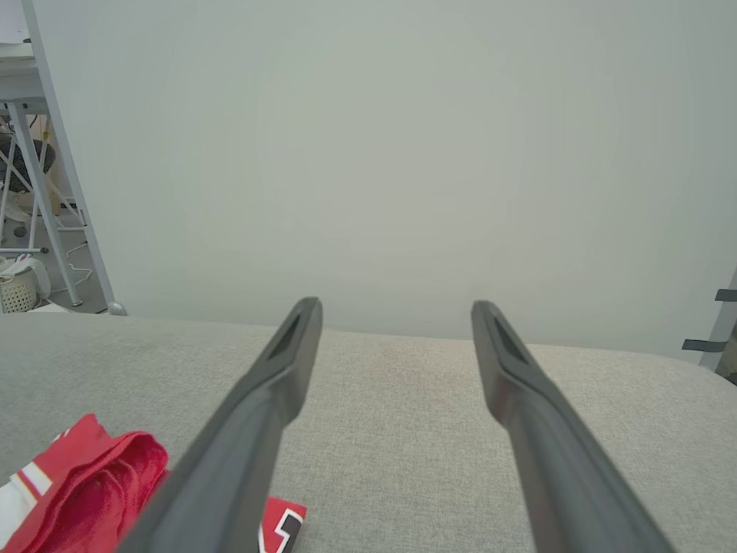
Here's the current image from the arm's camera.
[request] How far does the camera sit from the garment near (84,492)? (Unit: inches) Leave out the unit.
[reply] 8.4
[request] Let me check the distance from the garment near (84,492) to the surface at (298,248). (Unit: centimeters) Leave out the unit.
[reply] 42.2
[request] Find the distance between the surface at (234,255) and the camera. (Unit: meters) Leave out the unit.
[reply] 0.621
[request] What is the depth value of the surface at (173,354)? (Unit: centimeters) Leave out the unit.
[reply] 42.1
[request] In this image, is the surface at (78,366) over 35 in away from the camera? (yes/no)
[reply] no
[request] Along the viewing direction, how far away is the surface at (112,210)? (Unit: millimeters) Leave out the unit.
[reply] 630
